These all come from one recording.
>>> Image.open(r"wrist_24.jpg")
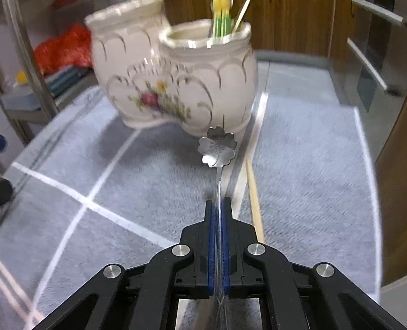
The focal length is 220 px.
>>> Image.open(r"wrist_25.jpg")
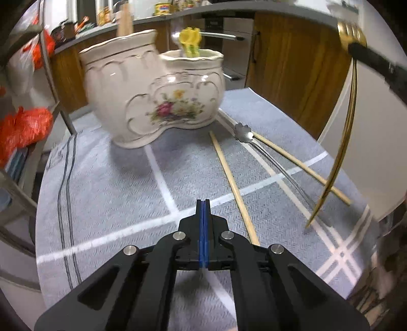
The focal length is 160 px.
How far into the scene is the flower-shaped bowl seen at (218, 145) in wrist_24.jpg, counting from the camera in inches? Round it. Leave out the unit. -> 6
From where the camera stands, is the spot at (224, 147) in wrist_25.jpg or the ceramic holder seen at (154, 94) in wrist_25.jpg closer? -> ceramic holder seen at (154, 94) in wrist_25.jpg
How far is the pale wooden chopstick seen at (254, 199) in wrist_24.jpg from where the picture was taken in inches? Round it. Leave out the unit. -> 6
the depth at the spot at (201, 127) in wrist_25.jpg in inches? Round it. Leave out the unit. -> 8
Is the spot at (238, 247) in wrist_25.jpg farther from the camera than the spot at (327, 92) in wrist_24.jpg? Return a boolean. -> false
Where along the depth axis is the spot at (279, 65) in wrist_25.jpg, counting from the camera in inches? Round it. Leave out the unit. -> 17
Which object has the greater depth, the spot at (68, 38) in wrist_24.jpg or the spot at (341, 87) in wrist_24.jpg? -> spot at (341, 87) in wrist_24.jpg
